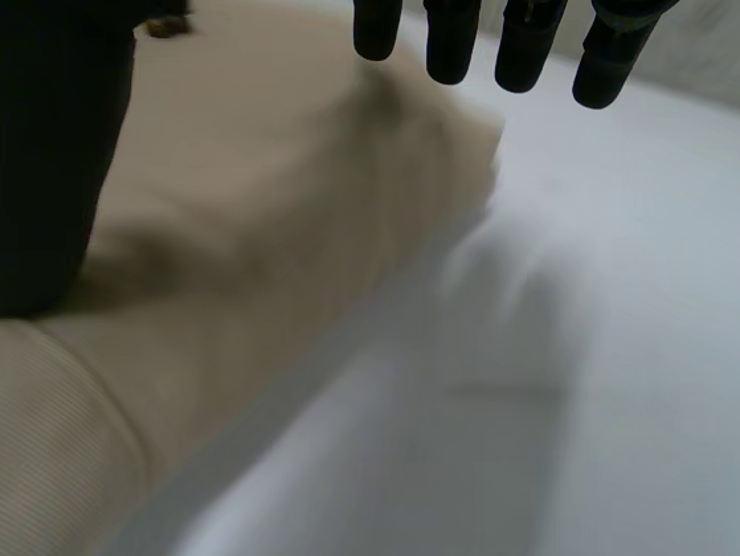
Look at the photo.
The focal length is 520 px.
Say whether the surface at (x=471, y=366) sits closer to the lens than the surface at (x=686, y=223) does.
Yep.

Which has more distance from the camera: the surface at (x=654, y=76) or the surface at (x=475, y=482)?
The surface at (x=654, y=76).

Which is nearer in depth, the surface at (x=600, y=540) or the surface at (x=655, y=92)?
The surface at (x=600, y=540).

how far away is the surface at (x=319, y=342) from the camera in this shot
Approximately 16.9 centimetres.

